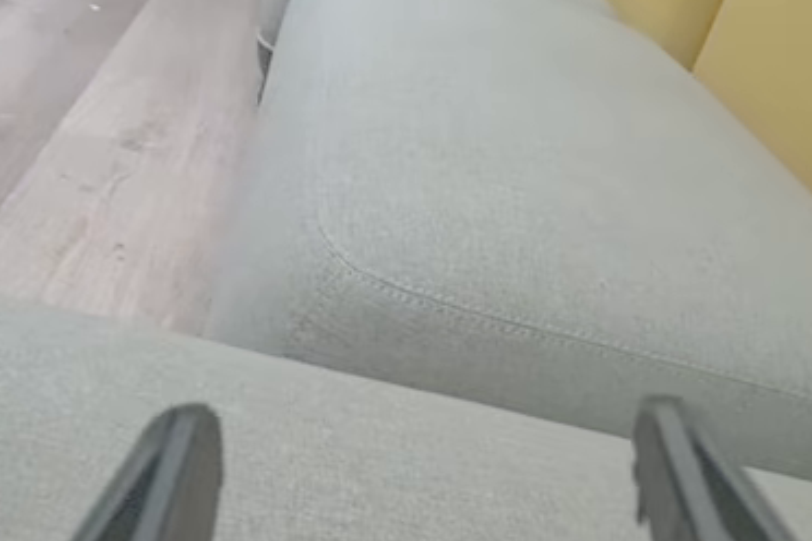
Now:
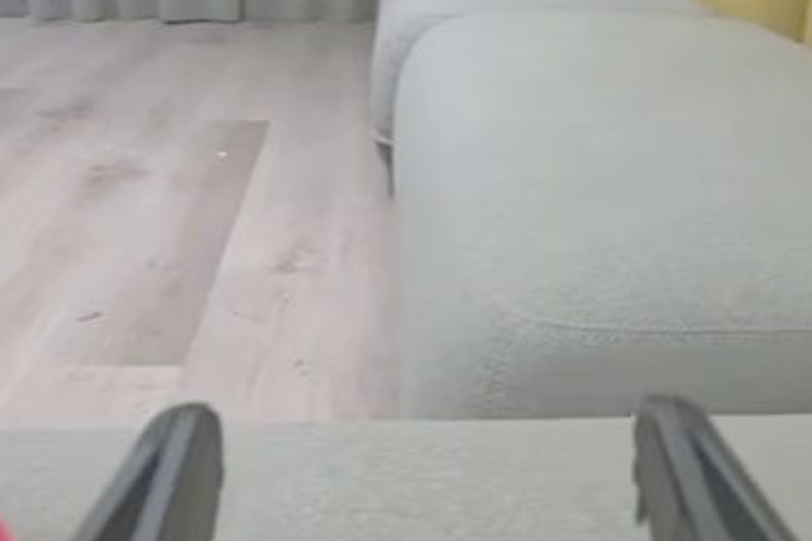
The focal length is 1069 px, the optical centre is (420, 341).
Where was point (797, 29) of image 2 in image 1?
[690, 57]
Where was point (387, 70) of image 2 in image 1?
out of view
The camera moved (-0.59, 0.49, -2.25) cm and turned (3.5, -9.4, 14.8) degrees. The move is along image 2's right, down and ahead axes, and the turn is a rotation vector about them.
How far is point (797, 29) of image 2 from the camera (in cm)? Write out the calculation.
In image 1: (690, 57)
Lens distortion: small
Without the rotation = (690, 57) rotated by (-3.5, 9.4, -14.8) degrees = (800, 29)
Shift in x = 800 - 797 = 3 px, too small to triangulate
Depth by eye ≈ 166.3 cm
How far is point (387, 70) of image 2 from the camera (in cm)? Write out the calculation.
In image 1: out of view, so can't triangulate
Depth by eye ≈ 177.9 cm
